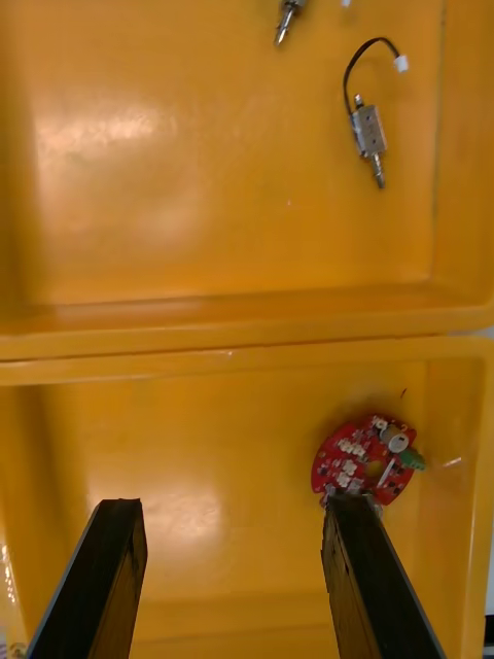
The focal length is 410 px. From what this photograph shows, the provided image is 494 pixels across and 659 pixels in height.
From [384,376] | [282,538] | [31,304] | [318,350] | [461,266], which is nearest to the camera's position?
[318,350]

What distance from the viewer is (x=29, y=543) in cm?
28.5

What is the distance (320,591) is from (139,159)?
1.271ft

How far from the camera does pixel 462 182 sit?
10.27 inches

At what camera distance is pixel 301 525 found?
0.341 meters

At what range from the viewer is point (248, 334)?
0.780 ft

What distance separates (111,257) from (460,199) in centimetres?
24.0

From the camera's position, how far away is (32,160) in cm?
27.0

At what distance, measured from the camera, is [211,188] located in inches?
10.99

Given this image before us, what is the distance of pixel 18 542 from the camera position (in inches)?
10.67

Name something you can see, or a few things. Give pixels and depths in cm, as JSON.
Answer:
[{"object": "red circuit board", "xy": [366, 459], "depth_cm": 31.7}]

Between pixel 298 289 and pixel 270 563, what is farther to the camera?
pixel 270 563

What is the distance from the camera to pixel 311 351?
0.791 feet

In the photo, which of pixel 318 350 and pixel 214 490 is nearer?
pixel 318 350

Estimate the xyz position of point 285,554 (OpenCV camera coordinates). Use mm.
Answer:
(42, 203, 347)

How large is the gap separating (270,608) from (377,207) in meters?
0.353

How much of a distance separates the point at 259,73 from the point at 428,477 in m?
0.328

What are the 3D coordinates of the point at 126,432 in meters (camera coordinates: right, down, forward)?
(-0.087, 0.089, 0.315)
